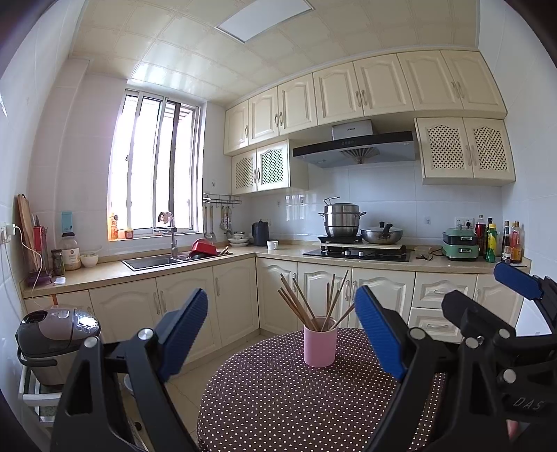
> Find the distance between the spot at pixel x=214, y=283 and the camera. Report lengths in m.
1.393
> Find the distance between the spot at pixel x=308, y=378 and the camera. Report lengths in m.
0.396
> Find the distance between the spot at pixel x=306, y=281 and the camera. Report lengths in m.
1.468
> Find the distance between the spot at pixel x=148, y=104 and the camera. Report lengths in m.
1.463
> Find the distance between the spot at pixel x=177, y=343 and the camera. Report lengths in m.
0.079
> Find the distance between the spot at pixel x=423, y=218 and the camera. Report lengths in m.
1.426
